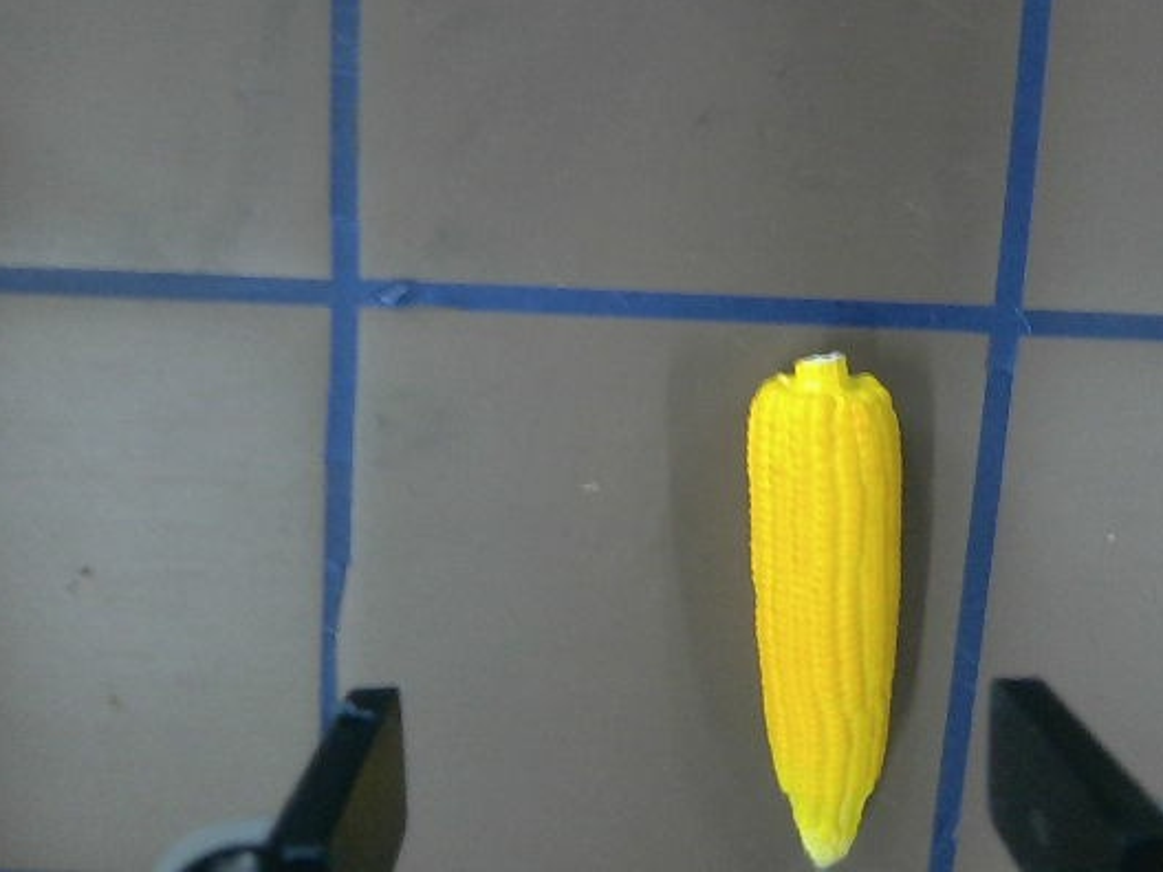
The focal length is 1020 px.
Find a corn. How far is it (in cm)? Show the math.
Pixel: (822, 426)
Edges: (756, 611), (897, 611)
Apparent size = 897 - 756 = 141 px
Physical size ~ 4.7 cm
Depth = focal length * physical size / apparent size = 1020 * 4.7 / 141 = 34.0 cm
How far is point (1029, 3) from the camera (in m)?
0.347
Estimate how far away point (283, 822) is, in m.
0.114
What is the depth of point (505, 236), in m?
0.357
